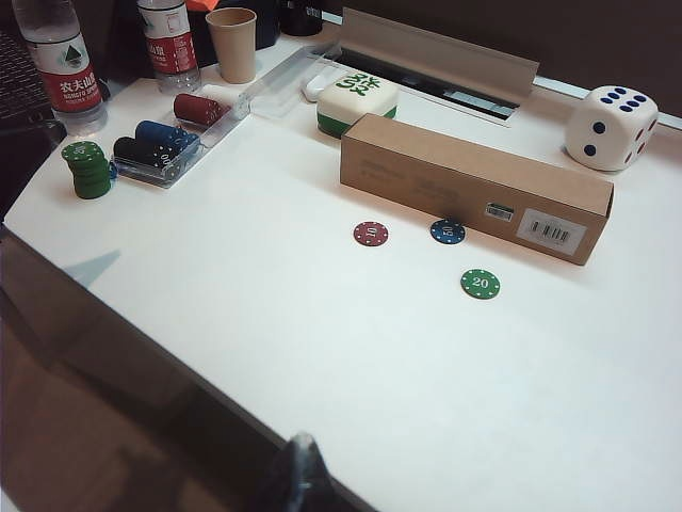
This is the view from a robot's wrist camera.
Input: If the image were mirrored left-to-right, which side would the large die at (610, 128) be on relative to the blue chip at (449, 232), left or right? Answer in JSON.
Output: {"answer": "left"}
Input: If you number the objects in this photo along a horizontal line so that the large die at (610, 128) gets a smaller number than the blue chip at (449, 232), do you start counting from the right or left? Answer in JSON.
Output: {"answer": "right"}
